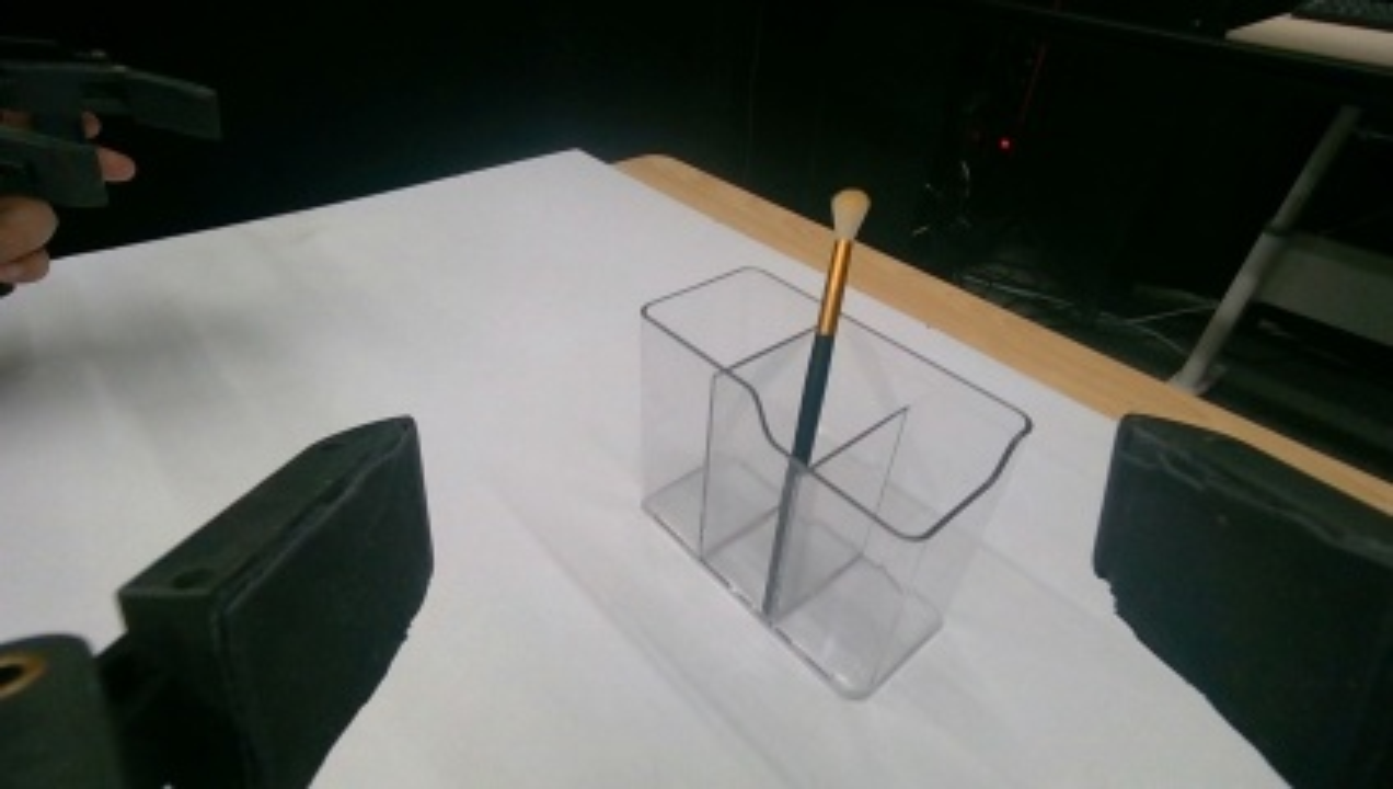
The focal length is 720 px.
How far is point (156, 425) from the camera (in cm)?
34.9
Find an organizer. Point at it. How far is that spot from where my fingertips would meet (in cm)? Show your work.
Where the fingertips would meet: pixel (752, 436), depth: about 11.2 cm
Organizer: pixel (908, 438), depth: about 26.3 cm
Ahead = object depth - fingertip depth = 26.3 - 11.2 = 15.1 cm
Right of the fingertips: about 7.0 cm
Down from the fingertips: about 1.0 cm
Distance = sqrt(ahead^2 + right^2 + down^2) = sqrt(15.1^2 + 7.0^2 + 1.0^2) = 16.7 cm
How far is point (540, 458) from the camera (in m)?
0.35
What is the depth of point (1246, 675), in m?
0.07
